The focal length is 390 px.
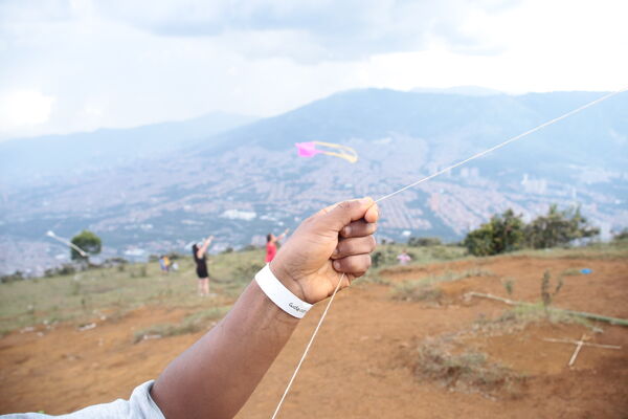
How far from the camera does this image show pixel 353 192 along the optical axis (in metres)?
42.8

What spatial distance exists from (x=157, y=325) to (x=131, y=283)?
33.7 ft

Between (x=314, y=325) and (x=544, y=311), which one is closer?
(x=544, y=311)

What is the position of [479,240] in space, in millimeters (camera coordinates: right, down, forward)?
(6385, 1188, 14930)

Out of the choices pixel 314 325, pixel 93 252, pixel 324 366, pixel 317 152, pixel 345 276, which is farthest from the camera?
pixel 93 252

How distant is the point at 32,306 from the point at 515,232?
1740 cm

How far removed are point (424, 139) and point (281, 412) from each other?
3470 cm

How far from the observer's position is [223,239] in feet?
165

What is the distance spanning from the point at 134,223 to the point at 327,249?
3005 inches

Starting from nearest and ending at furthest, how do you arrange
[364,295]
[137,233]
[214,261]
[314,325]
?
[314,325], [364,295], [214,261], [137,233]

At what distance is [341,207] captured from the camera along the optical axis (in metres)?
1.59

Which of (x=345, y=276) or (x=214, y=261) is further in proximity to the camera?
(x=214, y=261)

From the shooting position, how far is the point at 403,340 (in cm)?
582

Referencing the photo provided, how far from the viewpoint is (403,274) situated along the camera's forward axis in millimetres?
11352

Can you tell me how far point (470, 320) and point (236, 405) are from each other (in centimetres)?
574

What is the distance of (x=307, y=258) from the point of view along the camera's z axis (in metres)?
1.55

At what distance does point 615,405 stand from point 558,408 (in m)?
0.48

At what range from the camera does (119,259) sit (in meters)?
28.5

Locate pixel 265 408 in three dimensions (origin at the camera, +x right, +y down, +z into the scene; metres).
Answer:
(-0.57, 2.31, 4.53)

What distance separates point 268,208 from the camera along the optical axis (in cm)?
5625

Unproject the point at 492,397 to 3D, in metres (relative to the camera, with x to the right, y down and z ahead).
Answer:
(1.84, 1.94, 4.00)

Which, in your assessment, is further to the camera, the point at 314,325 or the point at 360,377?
the point at 314,325

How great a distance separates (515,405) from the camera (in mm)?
3805
